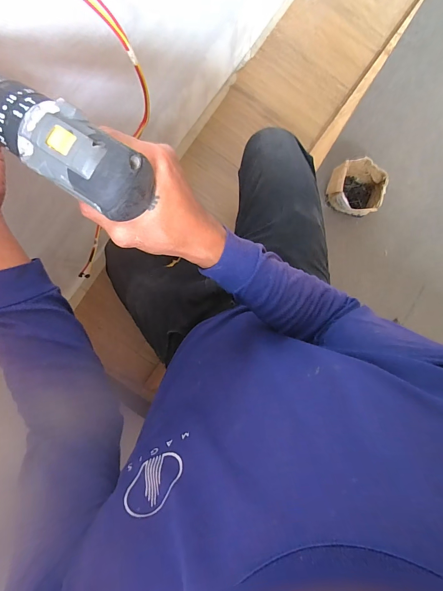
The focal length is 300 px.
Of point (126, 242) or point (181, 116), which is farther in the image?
point (181, 116)

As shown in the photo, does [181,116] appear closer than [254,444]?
No

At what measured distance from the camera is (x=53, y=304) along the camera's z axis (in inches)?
12.95

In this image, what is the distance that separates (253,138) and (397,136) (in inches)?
20.42

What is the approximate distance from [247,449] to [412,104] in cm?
107.6

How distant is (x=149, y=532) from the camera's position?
21.5 centimetres

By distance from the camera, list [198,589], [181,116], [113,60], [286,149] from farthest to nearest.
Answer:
1. [181,116]
2. [286,149]
3. [113,60]
4. [198,589]

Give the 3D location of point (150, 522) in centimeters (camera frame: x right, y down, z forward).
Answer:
(-5.2, 16.5, 22.1)

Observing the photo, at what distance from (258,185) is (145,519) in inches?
21.96

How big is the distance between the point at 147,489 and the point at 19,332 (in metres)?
0.195

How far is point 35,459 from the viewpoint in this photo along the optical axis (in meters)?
0.292

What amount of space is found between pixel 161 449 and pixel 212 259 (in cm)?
18.4

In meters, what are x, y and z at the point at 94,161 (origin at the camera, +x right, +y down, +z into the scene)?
(-0.082, -0.087, 0.197)

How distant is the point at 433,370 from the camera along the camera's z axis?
0.213m

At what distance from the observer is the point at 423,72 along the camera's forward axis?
2.907 feet

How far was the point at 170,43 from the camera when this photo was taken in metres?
0.557

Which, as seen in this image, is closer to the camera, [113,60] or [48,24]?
[48,24]

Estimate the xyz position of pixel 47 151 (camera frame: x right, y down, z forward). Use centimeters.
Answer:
(-11.5, -9.5, 20.1)

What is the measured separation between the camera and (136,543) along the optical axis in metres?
0.212

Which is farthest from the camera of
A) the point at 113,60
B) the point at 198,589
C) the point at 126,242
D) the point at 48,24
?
the point at 113,60

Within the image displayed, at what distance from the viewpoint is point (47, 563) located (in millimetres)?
223

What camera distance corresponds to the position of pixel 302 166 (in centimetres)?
58.1

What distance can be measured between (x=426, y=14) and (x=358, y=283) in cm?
83.8
